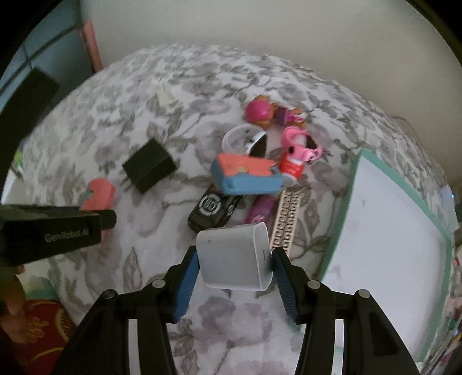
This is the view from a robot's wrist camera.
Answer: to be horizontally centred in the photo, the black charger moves right.
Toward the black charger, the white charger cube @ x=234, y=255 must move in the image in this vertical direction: up.
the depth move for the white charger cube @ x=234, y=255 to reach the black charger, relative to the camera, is farther
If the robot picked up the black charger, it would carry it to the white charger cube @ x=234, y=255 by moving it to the right in the frame.
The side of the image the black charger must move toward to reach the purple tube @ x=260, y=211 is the right.
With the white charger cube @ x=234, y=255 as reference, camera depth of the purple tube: farther.
